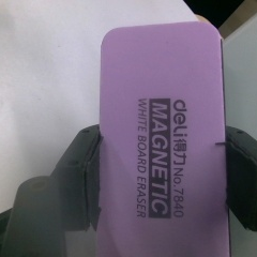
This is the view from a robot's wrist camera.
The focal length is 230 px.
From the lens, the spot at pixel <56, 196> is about 5.9 cm away.
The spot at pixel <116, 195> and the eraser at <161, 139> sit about 2.4 cm from each other.
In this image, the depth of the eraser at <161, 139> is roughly 7.8 cm.
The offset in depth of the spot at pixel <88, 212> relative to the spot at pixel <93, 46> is -17.3 cm.
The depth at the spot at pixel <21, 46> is 20.1 cm.
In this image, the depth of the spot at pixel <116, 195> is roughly 7.9 cm.
